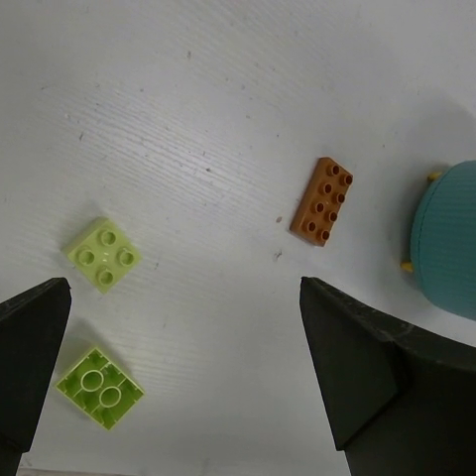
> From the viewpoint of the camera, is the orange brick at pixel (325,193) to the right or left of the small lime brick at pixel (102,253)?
right
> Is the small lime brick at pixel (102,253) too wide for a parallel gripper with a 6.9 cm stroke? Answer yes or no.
no
